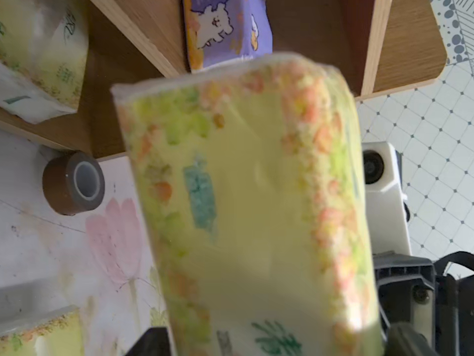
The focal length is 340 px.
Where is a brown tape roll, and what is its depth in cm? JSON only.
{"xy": [73, 179], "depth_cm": 32.6}
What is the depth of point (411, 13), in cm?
34.7
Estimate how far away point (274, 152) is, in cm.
7.2
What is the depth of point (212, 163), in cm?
7.5
